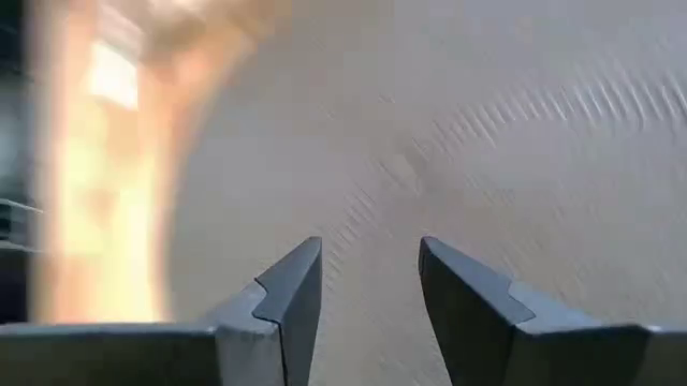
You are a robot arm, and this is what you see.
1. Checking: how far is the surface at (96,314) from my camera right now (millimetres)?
253 millimetres
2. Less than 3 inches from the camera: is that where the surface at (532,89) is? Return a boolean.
false
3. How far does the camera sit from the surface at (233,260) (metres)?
0.223 metres
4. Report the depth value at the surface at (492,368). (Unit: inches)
2.6 inches
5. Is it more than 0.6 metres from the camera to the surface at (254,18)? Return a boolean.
false
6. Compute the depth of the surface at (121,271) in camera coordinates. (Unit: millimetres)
257 millimetres
